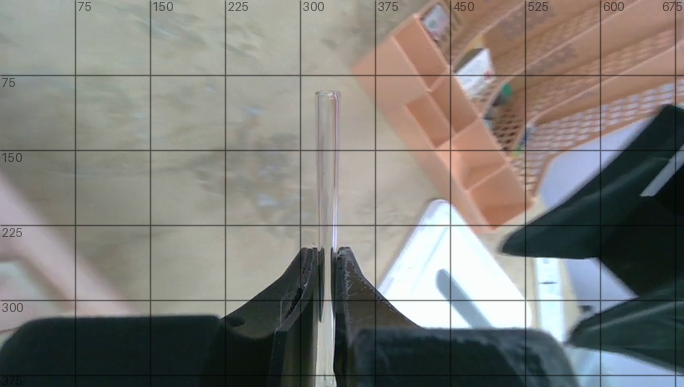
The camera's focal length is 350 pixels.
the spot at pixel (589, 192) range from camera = 7.5 inches
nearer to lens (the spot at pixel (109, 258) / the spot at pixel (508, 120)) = The spot at pixel (109, 258)
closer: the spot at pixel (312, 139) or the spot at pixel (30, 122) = The spot at pixel (30, 122)
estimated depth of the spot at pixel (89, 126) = 11.7 inches
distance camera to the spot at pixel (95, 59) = 12.1 inches
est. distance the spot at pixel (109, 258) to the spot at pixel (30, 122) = 4.9 inches
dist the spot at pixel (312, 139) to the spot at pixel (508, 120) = 14.7 inches
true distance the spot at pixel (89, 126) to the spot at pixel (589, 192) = 14.9 inches
